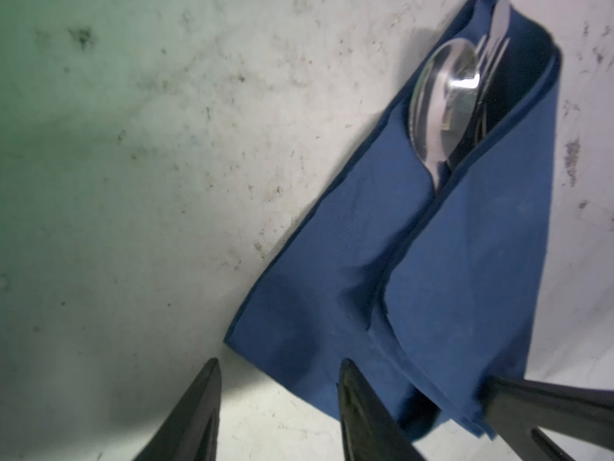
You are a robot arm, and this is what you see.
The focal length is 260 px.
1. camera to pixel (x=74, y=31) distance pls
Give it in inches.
2.7 inches from the camera.
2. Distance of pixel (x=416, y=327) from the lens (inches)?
4.5 inches from the camera.
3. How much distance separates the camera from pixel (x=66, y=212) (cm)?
The depth is 7.4 centimeters.
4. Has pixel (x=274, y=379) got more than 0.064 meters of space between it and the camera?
yes
